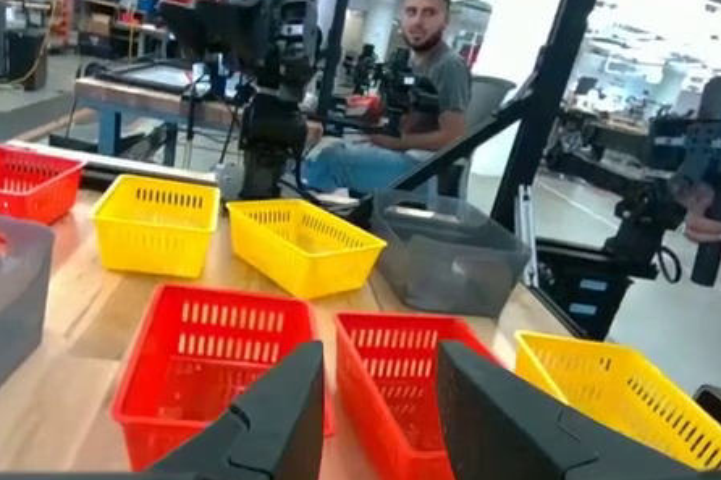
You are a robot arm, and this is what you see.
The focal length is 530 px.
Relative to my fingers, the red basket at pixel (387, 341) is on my right.
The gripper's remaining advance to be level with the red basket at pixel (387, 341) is 28.0 centimeters.
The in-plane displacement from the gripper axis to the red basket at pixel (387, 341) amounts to 2.8 centimeters right and 13.7 centimeters down.
